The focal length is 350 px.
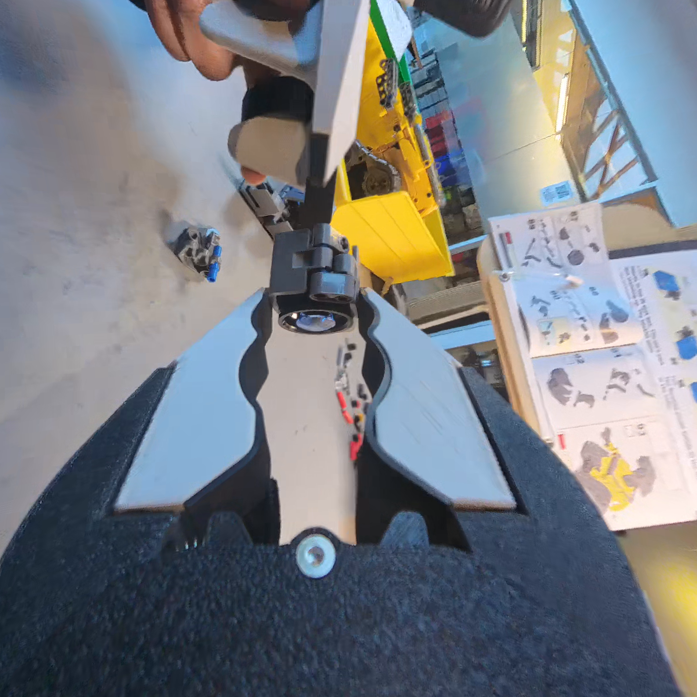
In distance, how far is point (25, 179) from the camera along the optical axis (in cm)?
12.3

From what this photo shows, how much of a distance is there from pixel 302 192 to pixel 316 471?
0.747ft

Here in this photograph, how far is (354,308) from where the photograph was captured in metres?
0.131

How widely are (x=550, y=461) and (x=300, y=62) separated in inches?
5.42

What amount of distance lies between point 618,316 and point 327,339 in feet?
1.104

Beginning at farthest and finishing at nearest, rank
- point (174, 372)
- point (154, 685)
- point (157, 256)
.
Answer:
point (157, 256) → point (174, 372) → point (154, 685)

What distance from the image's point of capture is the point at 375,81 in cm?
41.2

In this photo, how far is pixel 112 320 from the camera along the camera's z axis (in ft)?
0.482

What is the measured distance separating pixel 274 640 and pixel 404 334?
0.259ft

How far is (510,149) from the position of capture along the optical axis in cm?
423.2

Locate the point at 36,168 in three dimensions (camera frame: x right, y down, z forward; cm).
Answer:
(-12.7, -7.3, 12.8)

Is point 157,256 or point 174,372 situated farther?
point 157,256

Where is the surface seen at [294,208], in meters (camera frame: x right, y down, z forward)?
(-0.047, -0.119, 0.288)

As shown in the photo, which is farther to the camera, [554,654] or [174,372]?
[174,372]

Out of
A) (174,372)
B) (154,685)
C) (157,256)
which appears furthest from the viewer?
(157,256)

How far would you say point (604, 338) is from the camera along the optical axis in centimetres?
42.7

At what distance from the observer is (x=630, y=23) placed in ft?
12.282

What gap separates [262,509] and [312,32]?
0.226 metres

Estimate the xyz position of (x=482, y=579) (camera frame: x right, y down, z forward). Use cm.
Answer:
(1.8, 3.2, 5.3)

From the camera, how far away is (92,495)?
6.1 cm

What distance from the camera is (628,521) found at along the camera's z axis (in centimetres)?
40.5
